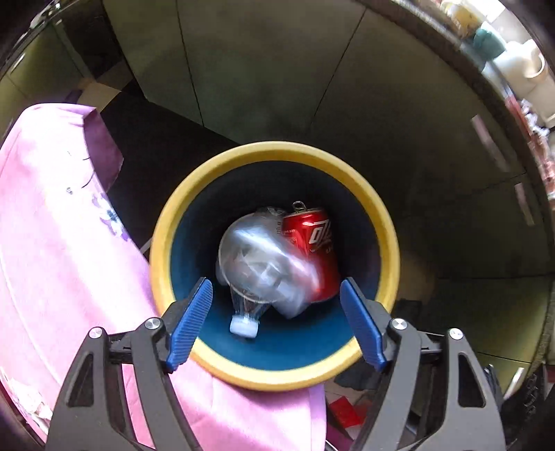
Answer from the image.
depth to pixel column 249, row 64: 39.1 centimetres
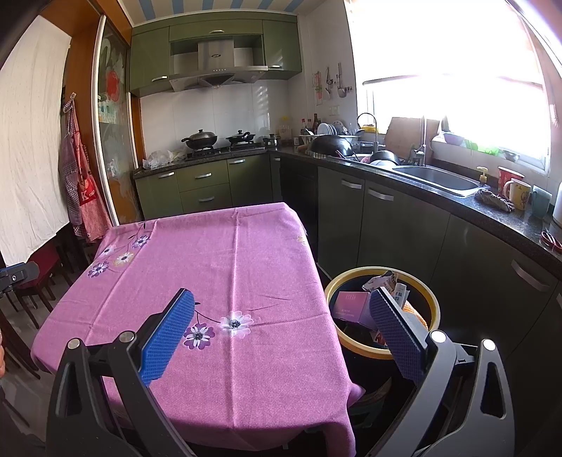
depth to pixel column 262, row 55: 166.1 centimetres
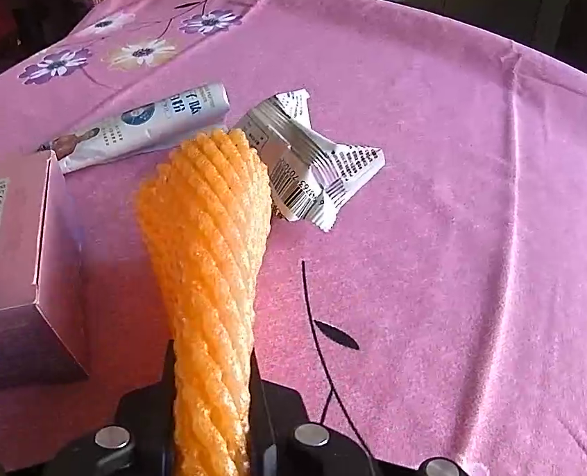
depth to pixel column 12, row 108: 27.6 centimetres
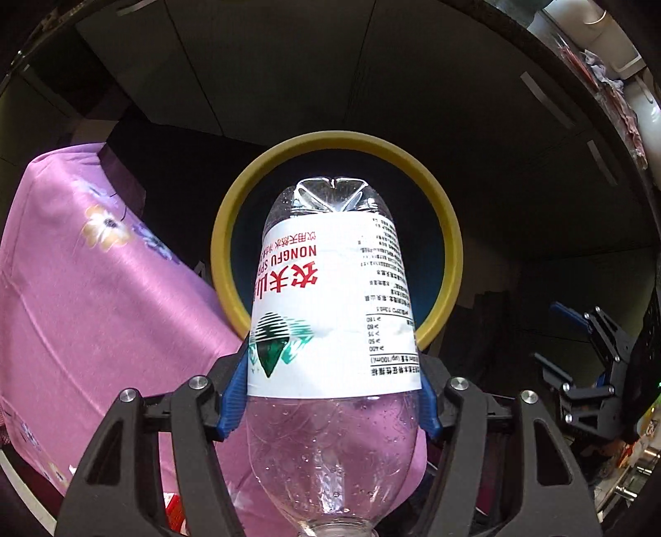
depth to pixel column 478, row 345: 90.5 centimetres
